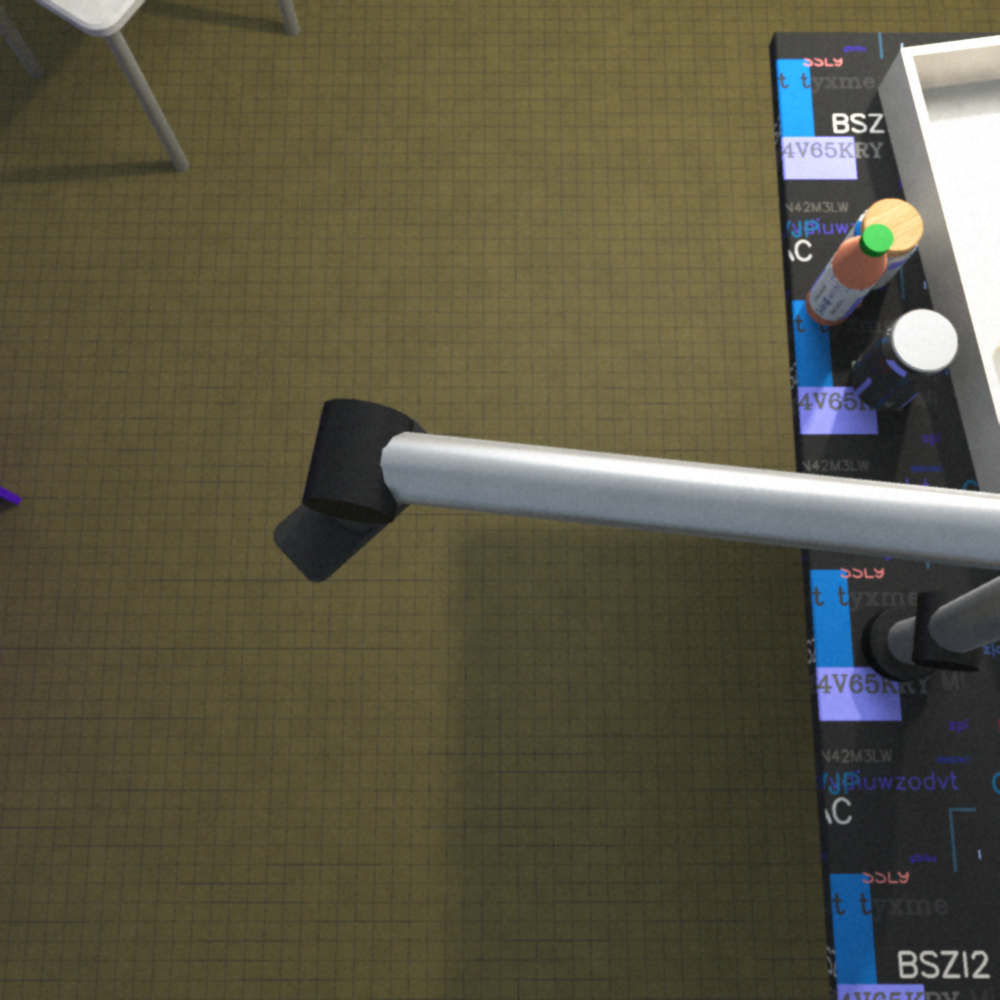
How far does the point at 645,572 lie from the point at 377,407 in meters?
1.421

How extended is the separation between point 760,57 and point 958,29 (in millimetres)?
428

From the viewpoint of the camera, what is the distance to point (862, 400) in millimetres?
1182

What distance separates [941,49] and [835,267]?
31.5cm

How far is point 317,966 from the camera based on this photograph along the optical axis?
6.116 ft

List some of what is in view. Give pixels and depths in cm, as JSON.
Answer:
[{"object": "bottle", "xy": [849, 275], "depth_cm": 109.6}]

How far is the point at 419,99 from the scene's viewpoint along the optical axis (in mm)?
2243

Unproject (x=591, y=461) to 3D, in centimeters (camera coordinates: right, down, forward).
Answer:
(5.5, -2.3, 64.7)

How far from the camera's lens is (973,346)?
44.75 inches

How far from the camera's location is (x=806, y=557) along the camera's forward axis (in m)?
1.160

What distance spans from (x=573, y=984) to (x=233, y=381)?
4.154ft

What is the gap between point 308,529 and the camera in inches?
32.18

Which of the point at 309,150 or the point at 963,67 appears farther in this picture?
the point at 309,150

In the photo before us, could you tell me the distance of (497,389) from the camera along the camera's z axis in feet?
6.895

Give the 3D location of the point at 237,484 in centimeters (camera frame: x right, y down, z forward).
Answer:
(-49.9, -2.9, 205.6)

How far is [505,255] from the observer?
2.165 meters

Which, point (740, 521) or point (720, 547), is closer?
point (740, 521)
